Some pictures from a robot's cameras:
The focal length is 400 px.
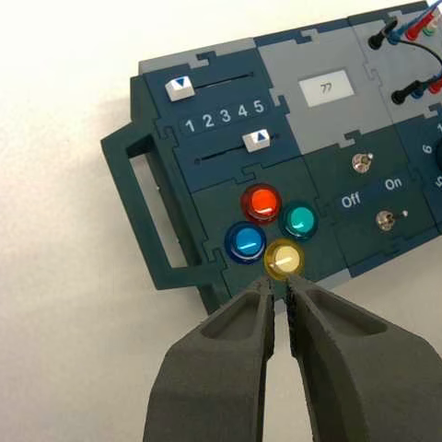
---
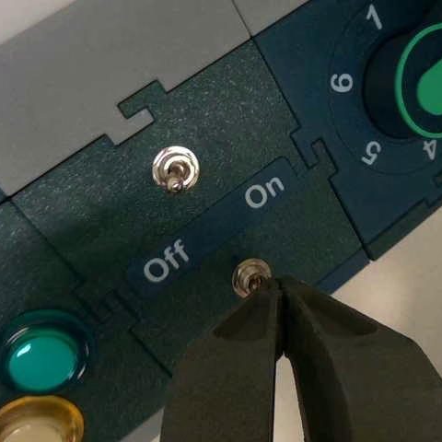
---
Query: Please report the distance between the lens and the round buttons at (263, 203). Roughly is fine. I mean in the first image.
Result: I'd estimate 12 inches.
